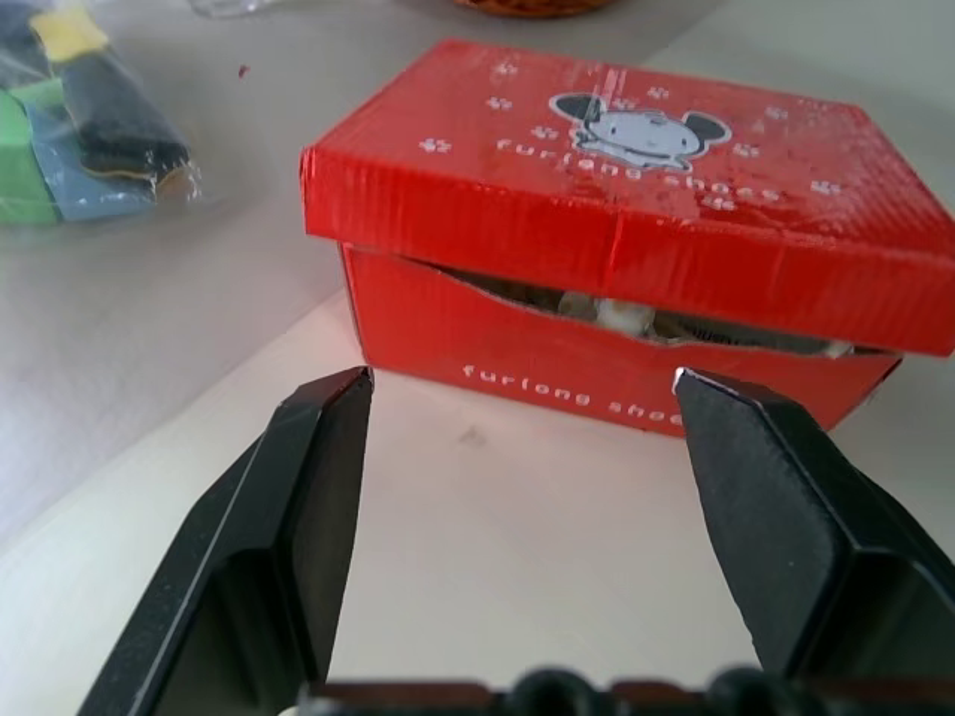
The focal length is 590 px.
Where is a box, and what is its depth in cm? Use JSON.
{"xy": [705, 200], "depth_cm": 17.5}
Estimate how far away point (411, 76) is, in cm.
23.8
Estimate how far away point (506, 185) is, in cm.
17.2
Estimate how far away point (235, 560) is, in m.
0.06
